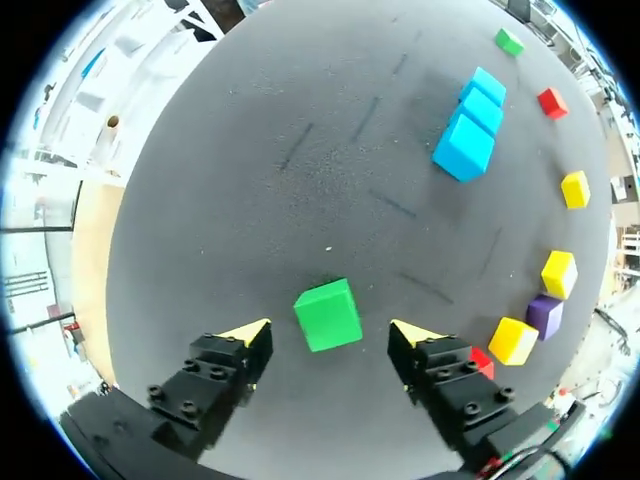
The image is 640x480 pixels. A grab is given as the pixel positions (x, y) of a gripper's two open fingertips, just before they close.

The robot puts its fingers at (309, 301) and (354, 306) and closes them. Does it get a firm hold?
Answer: No

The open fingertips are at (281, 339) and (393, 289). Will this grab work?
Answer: Yes

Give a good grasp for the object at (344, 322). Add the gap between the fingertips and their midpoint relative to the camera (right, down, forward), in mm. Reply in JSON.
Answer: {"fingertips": [[292, 320], [372, 297]], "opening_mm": 54, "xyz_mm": [1, 41, 128]}

